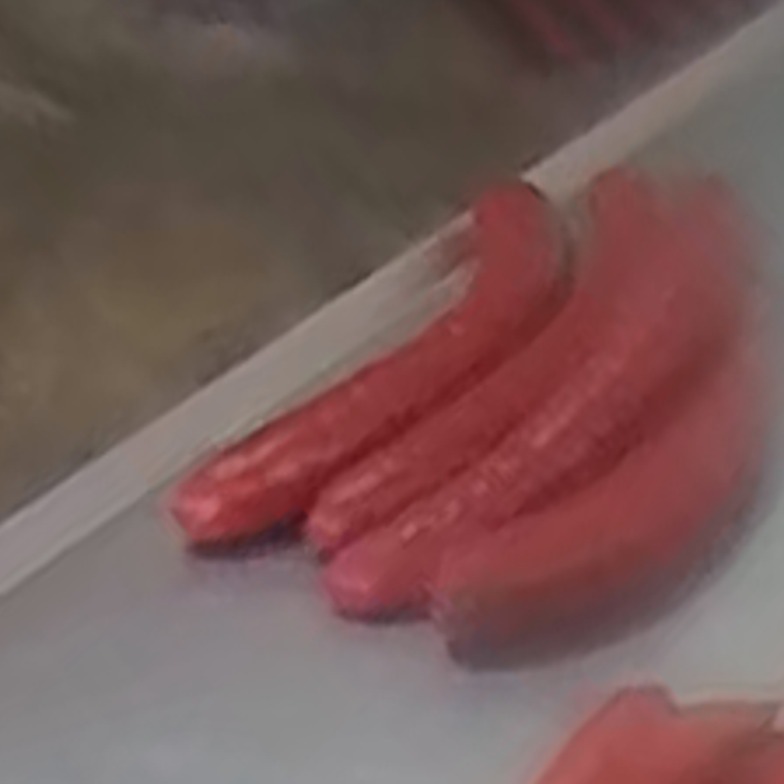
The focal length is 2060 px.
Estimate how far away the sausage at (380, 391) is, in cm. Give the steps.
Edges: (194, 550), (554, 207)
Physical size ≈ 20.2 cm
Size in pixels = sqrt((554 - 194)^2 + (550 - 207)^2) = 497 px
Distance = focal length * physical size / size in pixels = 2060 * 20.2 / 497 = 83.7 cm
